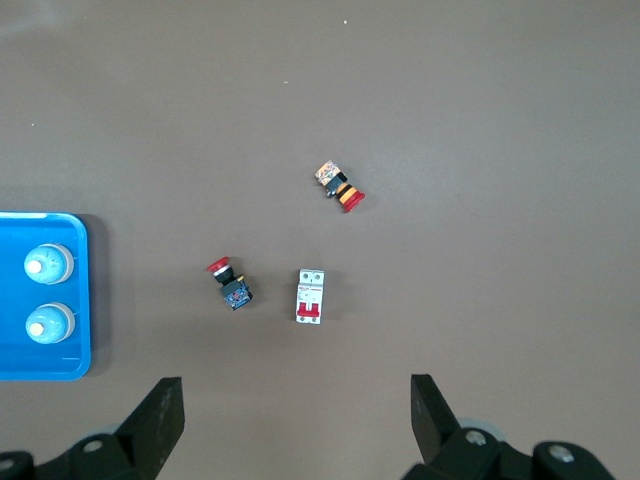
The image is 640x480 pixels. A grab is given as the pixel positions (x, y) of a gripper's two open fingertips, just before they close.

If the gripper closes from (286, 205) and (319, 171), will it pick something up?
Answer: No

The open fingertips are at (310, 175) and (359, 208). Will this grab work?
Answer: Yes

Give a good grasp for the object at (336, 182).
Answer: [[325, 199], [351, 174]]

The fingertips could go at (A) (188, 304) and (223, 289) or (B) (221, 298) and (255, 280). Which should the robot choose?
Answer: B

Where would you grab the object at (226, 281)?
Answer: [[217, 289], [250, 271]]

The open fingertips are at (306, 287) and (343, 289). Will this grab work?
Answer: No

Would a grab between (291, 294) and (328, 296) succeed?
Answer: Yes

